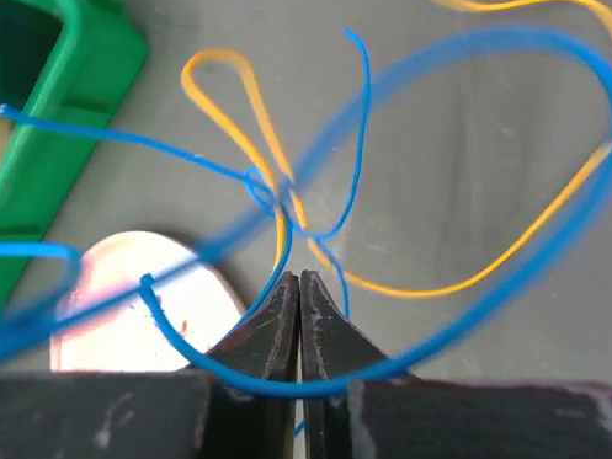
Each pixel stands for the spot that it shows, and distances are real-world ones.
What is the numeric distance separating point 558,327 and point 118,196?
28.4 centimetres

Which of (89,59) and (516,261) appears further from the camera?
(89,59)

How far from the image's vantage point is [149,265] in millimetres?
311

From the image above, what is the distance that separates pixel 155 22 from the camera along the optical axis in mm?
314

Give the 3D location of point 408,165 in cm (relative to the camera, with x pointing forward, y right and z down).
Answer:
(22.1, 4.7, -3.0)

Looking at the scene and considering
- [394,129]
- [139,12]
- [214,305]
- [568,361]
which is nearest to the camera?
[568,361]

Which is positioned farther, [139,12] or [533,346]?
[139,12]

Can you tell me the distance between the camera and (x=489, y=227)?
0.663 feet

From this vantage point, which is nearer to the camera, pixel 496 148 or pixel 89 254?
pixel 496 148

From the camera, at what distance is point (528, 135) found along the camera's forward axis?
0.631 feet

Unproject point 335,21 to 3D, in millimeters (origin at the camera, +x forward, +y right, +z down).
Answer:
(240, 15, -105)

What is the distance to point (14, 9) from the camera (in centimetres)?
29.2

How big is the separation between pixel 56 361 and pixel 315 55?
292mm

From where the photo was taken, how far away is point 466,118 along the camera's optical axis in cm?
20.6

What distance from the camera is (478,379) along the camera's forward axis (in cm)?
20.7

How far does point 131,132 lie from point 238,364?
288mm

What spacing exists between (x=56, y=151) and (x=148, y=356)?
5.94 inches

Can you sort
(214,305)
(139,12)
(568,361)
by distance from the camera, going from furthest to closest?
(139,12)
(214,305)
(568,361)

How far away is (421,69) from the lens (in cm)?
21.6

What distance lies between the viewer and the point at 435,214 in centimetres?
21.5

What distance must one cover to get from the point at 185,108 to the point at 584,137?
0.728ft

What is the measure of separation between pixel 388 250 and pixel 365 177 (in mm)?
37

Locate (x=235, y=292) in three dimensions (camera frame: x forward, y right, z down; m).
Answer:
(0.282, -0.041, 0.036)
